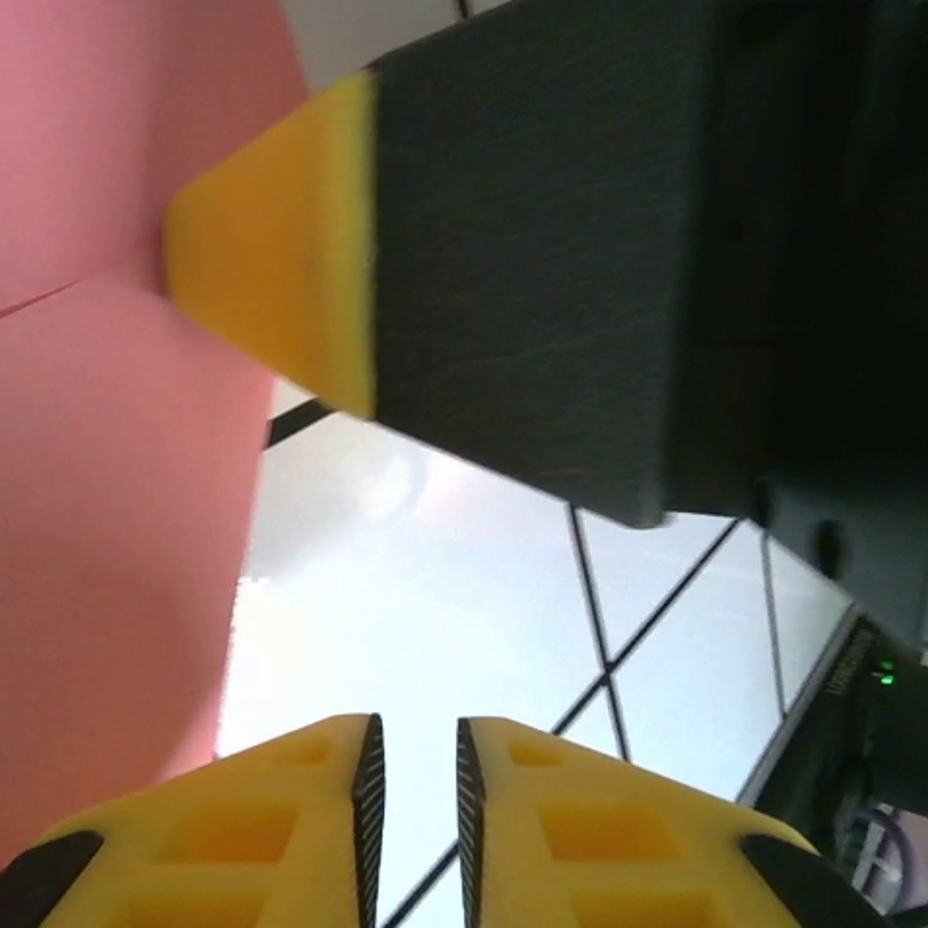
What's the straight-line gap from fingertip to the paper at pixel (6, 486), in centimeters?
6.1 centimeters.
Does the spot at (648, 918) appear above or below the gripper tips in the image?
Below.
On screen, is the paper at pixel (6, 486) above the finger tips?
Yes.
